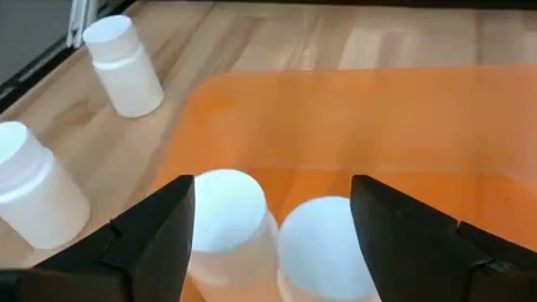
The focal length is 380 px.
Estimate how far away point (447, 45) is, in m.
0.298
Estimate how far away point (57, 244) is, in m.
0.220
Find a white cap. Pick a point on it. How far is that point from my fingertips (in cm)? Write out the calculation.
Where the fingertips would meet: pixel (281, 195), depth: about 10.9 cm
White cap: pixel (110, 35), depth: about 25.8 cm
Ahead = object depth - fingertip depth = 25.8 - 10.9 = 14.9 cm
Right of the fingertips: about -10.2 cm
Down from the fingertips: about -8.4 cm
Total distance = sqrt(ahead^2 + right^2 + down^2) = sqrt(14.9^2 + (-10.2)^2 + (-8.4)^2) = 19.9 cm
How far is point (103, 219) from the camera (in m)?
0.231
